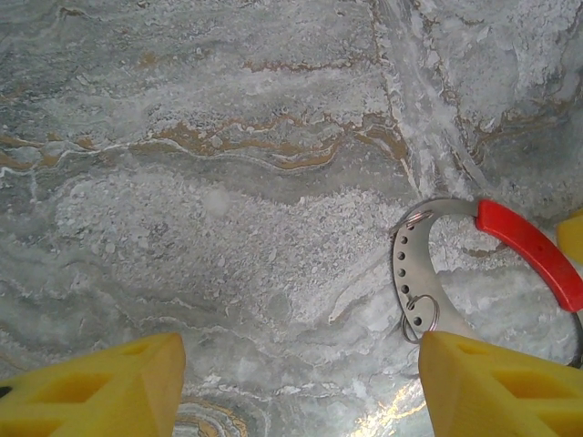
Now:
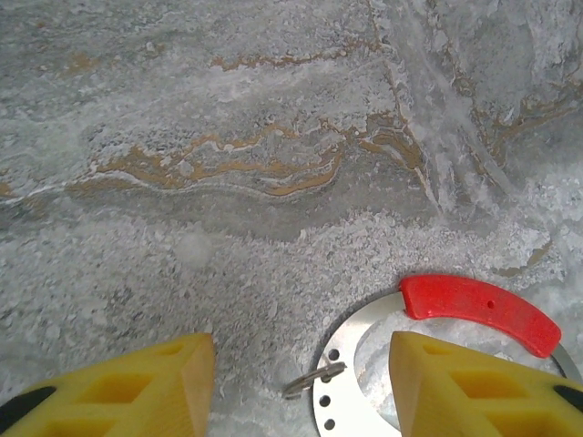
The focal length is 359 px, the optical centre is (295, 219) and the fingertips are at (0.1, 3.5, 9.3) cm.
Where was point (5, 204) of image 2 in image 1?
[87, 154]
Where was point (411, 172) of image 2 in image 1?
[397, 162]
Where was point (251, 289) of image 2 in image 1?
[257, 236]
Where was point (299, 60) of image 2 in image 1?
[311, 67]
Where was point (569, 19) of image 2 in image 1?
[555, 48]
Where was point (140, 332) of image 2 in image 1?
[171, 257]
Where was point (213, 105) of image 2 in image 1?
[242, 96]
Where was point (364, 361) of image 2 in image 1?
[343, 307]
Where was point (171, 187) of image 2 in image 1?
[204, 154]
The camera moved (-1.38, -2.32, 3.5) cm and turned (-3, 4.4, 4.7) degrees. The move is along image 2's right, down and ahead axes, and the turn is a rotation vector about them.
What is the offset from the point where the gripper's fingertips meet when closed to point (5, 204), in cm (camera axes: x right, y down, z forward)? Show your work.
In image 1: (87, 154)
Lens distortion: small
With the camera's turn undone = (87, 154) rotated by (3, -4.4, -4.7) degrees = (40, 150)
Disparity in y = 150 - 204 = -54 px
Pixels from centre = 150 - 219 = -69 px
Depth = (focal length * move down - pixels from centre * move ahead) / disparity = (359 * (-2.32) - (-69) * 3.5) / (-54) = (-832.88 - (-241.5)) / (-54) = -591.38 / (-54) = 11.0 cm
Right of the camera ~ -9.1 cm
Down from the camera ~ -0.5 cm
From the fingertips = (right, down, depth) - fingertips = (-9.1, -0.5, 11.0) - (0.1, 3.5, 9.3) = (-9.2, -4.0, 1.7) cm
Would closing now pinch that exact spot? no
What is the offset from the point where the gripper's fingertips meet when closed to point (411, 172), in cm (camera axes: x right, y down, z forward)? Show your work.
In image 1: (397, 162)
Lens distortion: small
With the camera's turn undone = (397, 162) rotated by (3, -4.4, -4.7) degrees = (363, 137)
Disparity in x = 363 - 411 = -48 px
Pixels from centre = 363 - 295 = 68 px
Depth = (focal length * move right - pixels from centre * move ahead) / disparity = (359 * (-1.38) - 68 * 3.5) / (-48) = (-495.42 - 238) / (-48) = -733.42 / (-48) = 15.3 cm
Right of the camera = (x - centre x) * depth / focal length = (411 - 295) * 15.3 / 359 = 4.9 cm
Down from the camera = (y - centre y) * depth / focal length = (172 - 219) * 15.3 / 359 = -2.0 cm
From the fingertips = (right, down, depth) - fingertips = (4.9, -2.0, 15.3) - (0.1, 3.5, 9.3) = (4.8, -5.5, 6.0) cm
Would closing now pinch that exact spot? no
